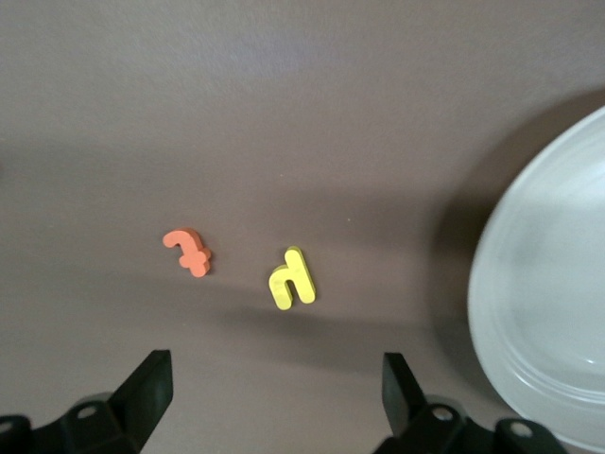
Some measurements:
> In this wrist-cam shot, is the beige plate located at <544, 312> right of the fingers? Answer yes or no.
yes
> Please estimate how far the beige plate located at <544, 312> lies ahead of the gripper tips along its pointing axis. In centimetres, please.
3.8 cm
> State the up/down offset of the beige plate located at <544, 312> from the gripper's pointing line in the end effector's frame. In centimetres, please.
0.8 cm up
